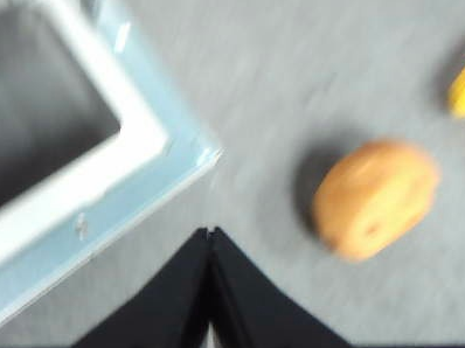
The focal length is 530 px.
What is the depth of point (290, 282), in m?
0.359
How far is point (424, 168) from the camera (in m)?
0.360
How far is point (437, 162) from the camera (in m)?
0.438
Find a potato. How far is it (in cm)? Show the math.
Location: (375, 195)
Edges: (347, 156), (402, 234)
Size in pixels = sqrt((402 - 347)^2 + (234 - 156)^2) = 95 px
Real size: about 6.1 cm
Depth = focal length * real size / size in pixels = 530 * 6.1 / 95 = 34.0 cm
